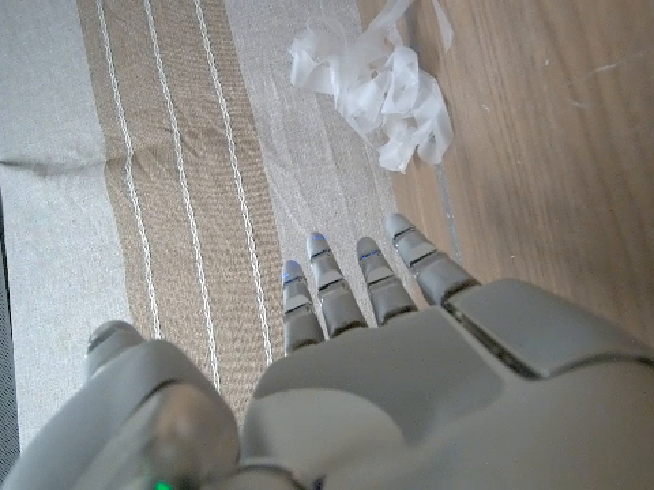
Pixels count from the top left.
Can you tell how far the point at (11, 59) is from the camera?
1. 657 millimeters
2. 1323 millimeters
1. 657 millimeters
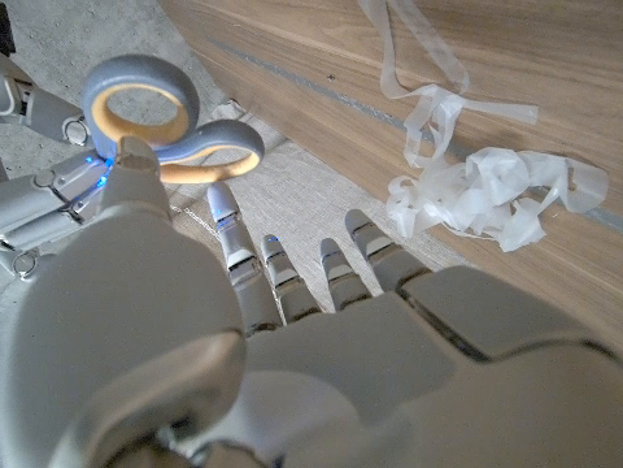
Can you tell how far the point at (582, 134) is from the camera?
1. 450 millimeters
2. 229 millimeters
2. 229 millimeters
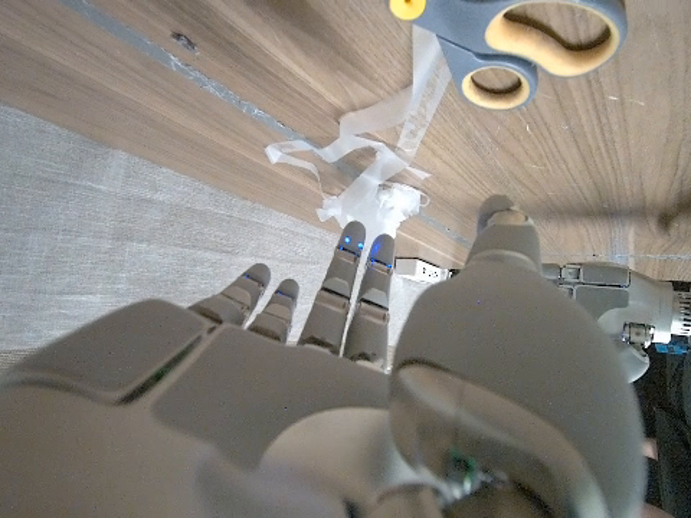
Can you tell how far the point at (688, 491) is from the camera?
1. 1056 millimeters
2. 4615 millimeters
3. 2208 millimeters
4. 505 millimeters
1. 1056 millimeters
